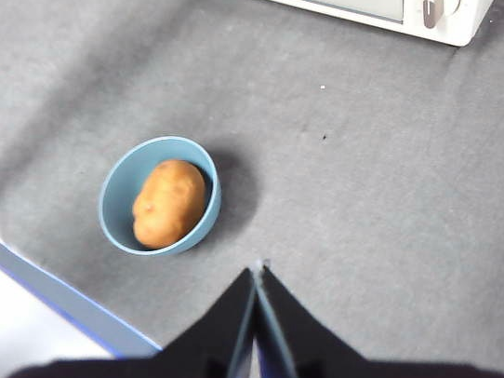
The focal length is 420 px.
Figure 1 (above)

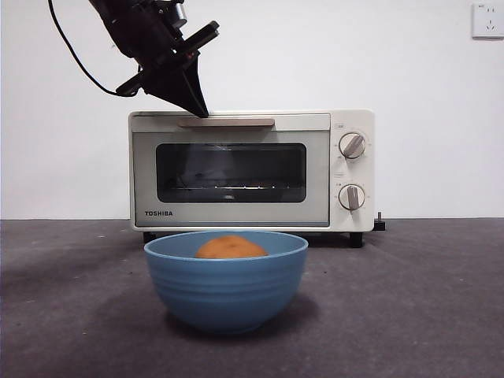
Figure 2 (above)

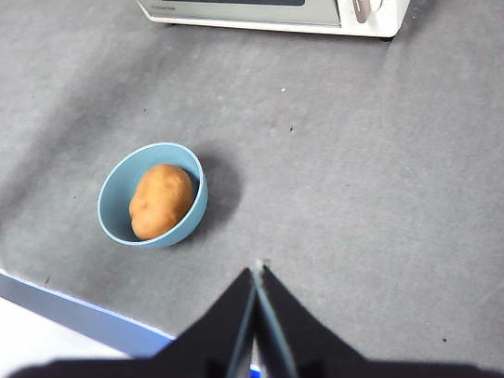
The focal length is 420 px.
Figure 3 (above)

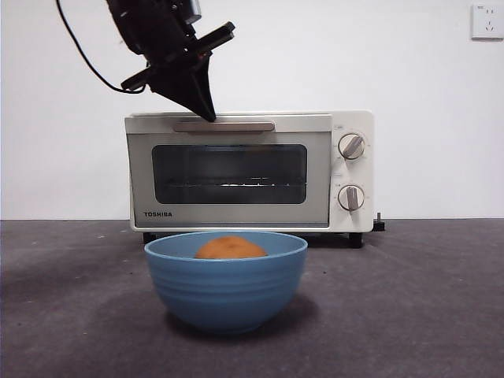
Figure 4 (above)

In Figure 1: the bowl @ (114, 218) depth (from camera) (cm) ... 40.8
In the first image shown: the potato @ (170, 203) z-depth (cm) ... 38.3
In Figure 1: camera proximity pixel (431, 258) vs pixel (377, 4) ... pixel (431, 258)
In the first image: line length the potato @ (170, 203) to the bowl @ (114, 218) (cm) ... 6.5
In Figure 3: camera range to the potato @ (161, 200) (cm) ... 42.4
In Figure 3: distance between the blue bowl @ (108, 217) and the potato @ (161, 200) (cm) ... 6.6
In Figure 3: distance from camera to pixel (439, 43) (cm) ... 48.1
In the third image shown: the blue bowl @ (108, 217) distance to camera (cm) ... 44.6
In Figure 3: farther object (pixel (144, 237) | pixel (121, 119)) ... pixel (121, 119)
